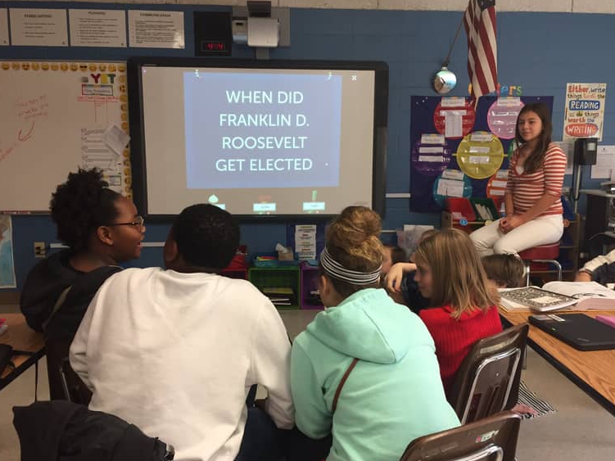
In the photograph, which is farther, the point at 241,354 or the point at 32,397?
the point at 32,397

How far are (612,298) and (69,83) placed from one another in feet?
12.8

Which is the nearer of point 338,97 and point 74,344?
point 74,344

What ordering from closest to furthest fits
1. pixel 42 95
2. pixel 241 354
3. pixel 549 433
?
pixel 241 354 < pixel 549 433 < pixel 42 95

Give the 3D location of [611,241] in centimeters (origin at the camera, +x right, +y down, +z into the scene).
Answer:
(229, 8, 390)

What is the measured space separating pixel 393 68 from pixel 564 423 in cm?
291

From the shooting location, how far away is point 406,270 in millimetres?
2408

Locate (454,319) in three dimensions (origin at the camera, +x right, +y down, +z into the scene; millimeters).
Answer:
(462, 280, 1619)

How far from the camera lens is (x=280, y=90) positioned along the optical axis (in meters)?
4.16

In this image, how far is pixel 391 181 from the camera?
440 centimetres

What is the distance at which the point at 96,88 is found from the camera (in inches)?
160

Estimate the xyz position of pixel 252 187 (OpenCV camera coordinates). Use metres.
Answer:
(-0.45, -0.36, 4.26)

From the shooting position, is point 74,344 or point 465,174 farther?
point 465,174

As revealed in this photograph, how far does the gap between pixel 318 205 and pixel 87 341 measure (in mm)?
3171

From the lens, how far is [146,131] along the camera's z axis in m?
4.10

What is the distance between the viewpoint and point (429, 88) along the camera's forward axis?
429 cm

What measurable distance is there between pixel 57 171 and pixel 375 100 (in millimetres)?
2599

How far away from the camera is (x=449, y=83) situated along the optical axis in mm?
4211

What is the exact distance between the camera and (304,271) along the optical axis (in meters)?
4.21

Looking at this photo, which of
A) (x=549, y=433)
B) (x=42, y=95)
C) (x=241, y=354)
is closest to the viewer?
(x=241, y=354)

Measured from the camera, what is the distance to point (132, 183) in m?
4.17

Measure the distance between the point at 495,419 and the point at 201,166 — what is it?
11.5 ft

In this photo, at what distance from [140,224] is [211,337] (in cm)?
102
